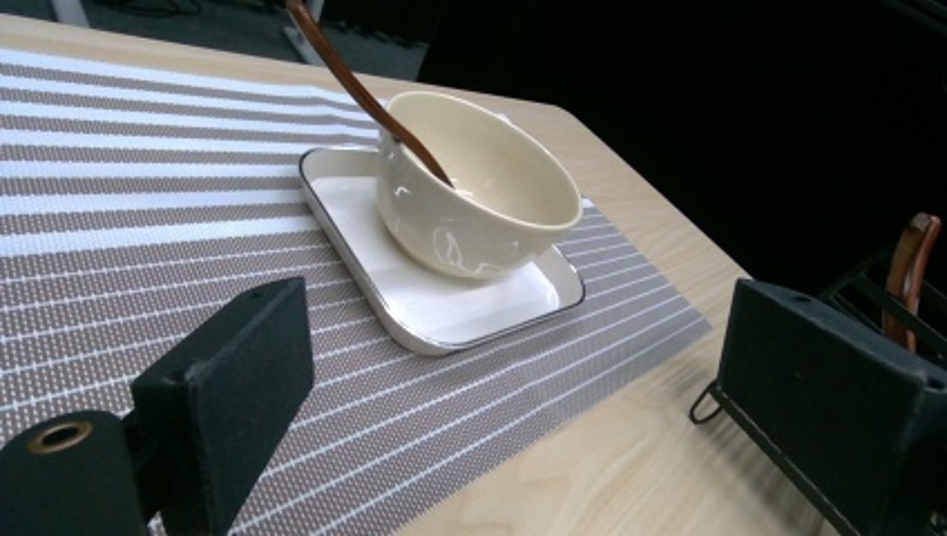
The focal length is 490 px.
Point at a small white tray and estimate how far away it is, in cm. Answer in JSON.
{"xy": [443, 313], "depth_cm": 26.1}
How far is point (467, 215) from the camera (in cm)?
22.7
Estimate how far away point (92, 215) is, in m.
0.207
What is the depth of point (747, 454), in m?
0.301
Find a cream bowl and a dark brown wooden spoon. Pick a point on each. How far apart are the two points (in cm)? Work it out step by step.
Cream bowl: at (474, 228), depth ≈ 23.3 cm
Dark brown wooden spoon: at (307, 25), depth ≈ 17.2 cm
Gap across the image ≈ 9.0 cm
Depth gap = 23.3 − 17.2 = 6.1 cm
Total distance = √(gap across the image² + depth gap²) = √(9.0² + 6.1²) = 10.9 cm
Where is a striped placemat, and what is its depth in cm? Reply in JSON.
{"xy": [155, 217], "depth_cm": 22.2}
